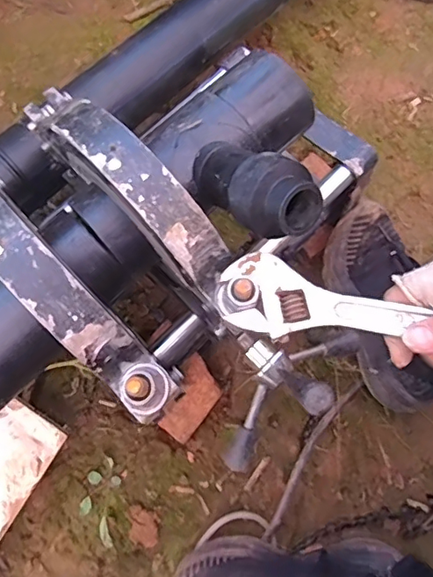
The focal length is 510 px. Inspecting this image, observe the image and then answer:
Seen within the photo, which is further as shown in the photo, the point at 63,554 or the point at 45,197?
the point at 63,554

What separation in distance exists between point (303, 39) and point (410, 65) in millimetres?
179

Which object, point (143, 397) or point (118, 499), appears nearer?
point (143, 397)

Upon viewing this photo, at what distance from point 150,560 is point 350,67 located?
739mm

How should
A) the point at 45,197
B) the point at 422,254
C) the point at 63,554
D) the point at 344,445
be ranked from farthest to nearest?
the point at 422,254 → the point at 344,445 → the point at 63,554 → the point at 45,197

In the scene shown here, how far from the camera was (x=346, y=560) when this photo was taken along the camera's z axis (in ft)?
2.073

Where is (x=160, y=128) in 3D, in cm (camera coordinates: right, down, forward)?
(-4.8, -13.8, 42.4)

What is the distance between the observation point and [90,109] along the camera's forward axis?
361 millimetres

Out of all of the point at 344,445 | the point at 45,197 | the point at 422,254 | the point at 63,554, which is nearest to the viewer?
the point at 45,197

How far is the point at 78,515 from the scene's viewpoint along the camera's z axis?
2.086ft

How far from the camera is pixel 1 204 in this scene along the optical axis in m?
0.339

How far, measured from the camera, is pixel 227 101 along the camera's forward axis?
41.8cm

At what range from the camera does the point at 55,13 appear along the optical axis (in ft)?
2.311

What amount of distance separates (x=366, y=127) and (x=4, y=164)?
1.742ft

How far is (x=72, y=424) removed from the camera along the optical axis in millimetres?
651

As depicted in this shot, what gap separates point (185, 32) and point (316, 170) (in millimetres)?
255

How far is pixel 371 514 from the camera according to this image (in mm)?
698

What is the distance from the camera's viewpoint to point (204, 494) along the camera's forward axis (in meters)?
0.661

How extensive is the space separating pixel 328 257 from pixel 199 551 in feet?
1.219

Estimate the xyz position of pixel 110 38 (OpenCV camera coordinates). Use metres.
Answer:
(-0.156, -0.369, 0.706)

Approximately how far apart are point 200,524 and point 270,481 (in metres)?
0.098

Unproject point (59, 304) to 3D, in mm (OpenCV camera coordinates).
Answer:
(-103, 10, 333)
